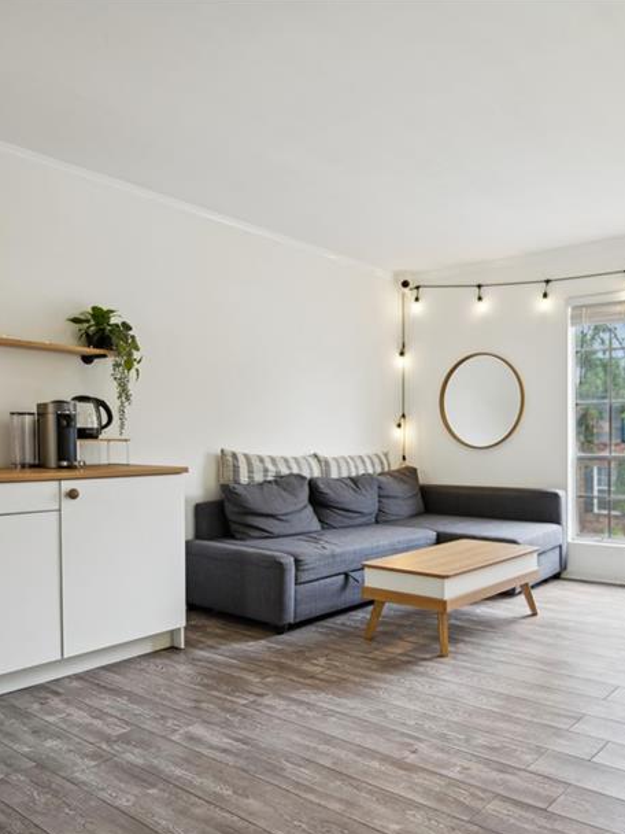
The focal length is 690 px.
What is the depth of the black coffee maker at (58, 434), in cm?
342.2
